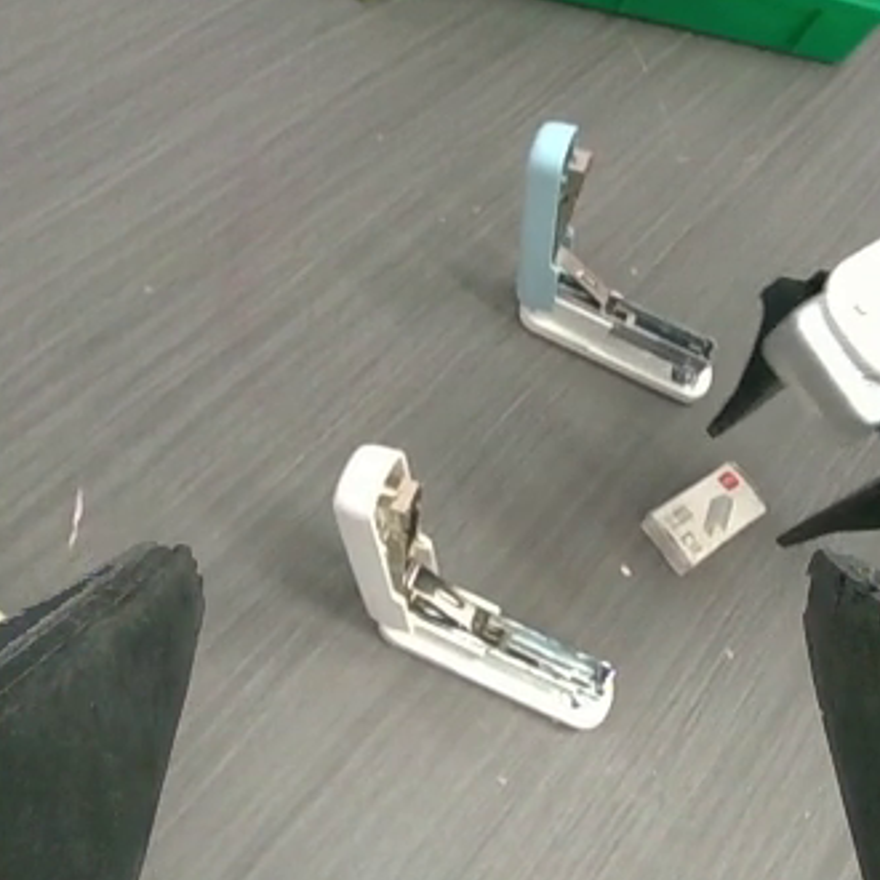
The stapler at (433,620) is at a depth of 16.5 inches.
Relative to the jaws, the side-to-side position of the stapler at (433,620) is 1.2 inches left.
